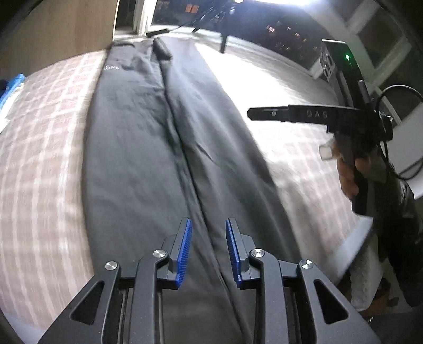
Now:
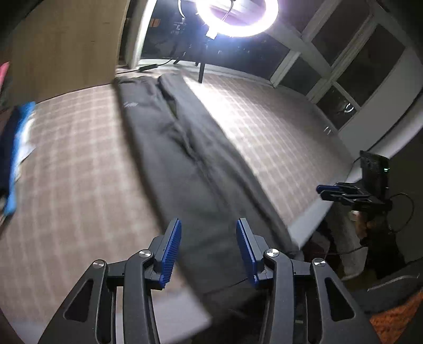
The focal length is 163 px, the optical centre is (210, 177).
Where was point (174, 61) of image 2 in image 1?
[193, 29]
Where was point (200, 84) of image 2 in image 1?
[222, 54]
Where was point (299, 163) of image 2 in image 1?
[336, 176]
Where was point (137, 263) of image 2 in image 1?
on the gripper
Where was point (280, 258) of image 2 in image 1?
on the gripper
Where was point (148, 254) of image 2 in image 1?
on the gripper
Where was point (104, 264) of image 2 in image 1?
on the gripper
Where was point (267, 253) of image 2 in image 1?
on the gripper
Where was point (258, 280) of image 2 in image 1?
on the gripper
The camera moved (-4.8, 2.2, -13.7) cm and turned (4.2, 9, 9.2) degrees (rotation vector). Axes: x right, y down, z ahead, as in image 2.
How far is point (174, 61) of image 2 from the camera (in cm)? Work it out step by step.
In image 1: (193, 29)
Lens distortion: too large to triangulate
Depth ≈ 54.0 cm
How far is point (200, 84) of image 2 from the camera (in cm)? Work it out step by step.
In image 1: (222, 54)
Lens distortion: too large to triangulate
Depth ≈ 49.7 cm
